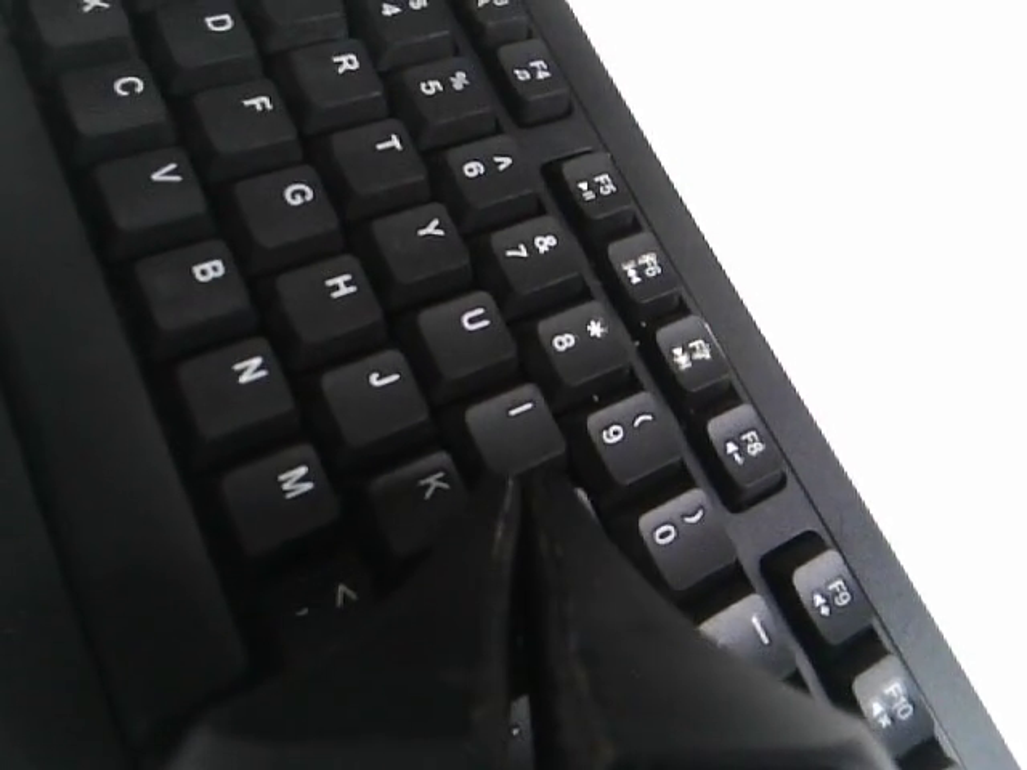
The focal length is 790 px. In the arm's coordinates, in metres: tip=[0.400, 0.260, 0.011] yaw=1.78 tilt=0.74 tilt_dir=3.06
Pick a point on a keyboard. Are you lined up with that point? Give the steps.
Keyboard: at (350, 260)
Going straight down, the gripper lands at: (511, 576)
Gap right in the image ≈ -0.029 m
Gap up in the image ≈ 0.052 m
Image right, in the arm's axes = (cos(yaw), sin(yaw)) = (cos(1.78), sin(1.78)) = (-0.208, 0.978)
Image up, in the arm's axes = (-sin(yaw), cos(yaw)) = (-0.978, -0.208)
Move = gap right × image right + gap up × image up = -0.029 × (-0.208, 0.978) + 0.052 × (-0.978, -0.208) = (-0.045, -0.039) m
Target = tip + move = (0.400, 0.260) + (-0.045, -0.039) = (0.355, 0.221) m
Length of the move = √((-0.045)² + (-0.039)²) = 0.060 m
Lined up (within 0.02 m)? 0.060 ≥ 0.02, so no
